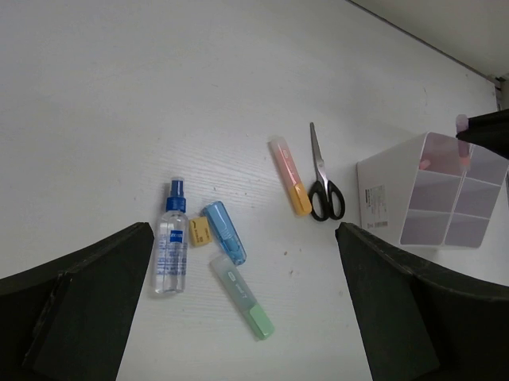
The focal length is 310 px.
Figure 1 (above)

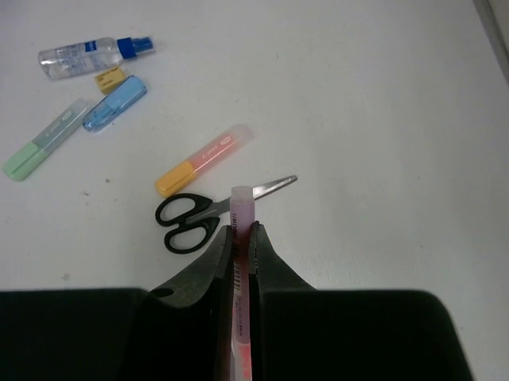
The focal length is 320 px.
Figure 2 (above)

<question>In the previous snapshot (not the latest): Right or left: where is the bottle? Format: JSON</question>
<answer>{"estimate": "left"}</answer>
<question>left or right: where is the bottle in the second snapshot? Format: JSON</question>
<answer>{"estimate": "left"}</answer>
